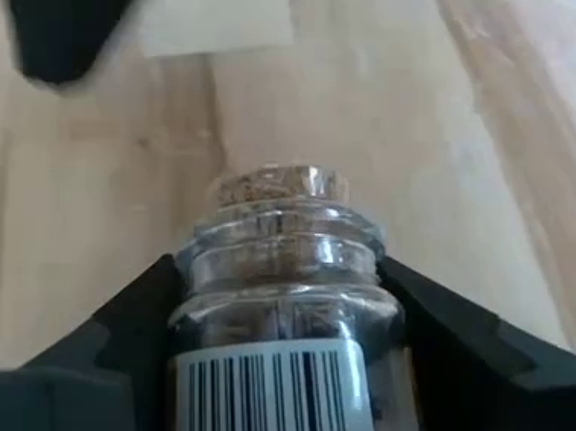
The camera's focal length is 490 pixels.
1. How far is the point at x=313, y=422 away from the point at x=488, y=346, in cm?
around 2.6 centimeters
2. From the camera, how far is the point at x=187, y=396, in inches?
around 2.7 inches
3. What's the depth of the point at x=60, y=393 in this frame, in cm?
around 4.2 centimeters
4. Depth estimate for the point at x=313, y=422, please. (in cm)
around 6.4 centimeters
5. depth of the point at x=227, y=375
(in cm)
around 6.6 centimeters
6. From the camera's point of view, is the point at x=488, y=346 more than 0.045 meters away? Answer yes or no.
yes
